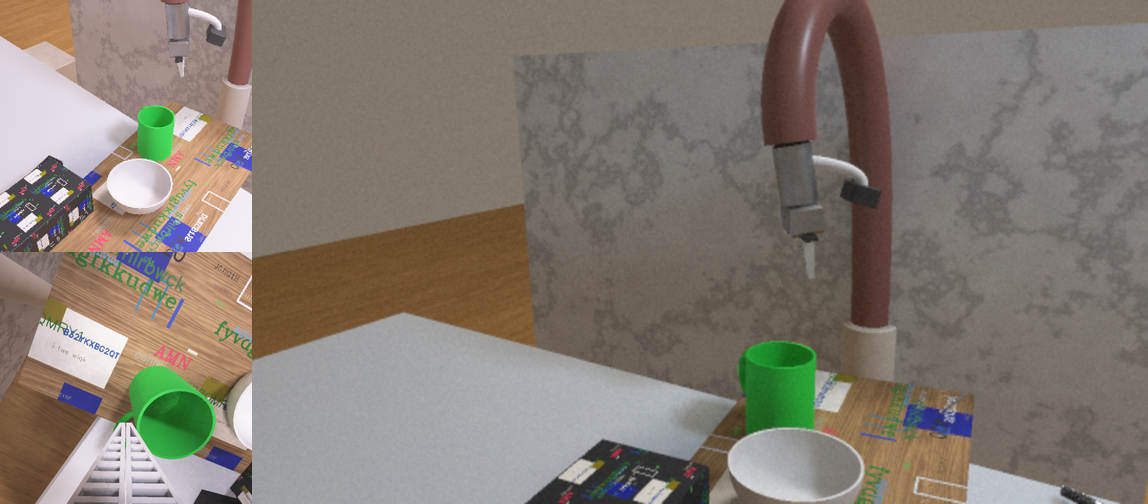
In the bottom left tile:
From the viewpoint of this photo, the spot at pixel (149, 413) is 289 millimetres away.
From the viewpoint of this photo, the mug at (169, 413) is 283 millimetres away.
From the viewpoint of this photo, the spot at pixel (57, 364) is 263 millimetres away.
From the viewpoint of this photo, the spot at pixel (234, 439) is 318 millimetres away.
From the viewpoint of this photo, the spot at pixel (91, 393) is 279 millimetres away.
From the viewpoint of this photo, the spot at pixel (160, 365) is 273 millimetres away.
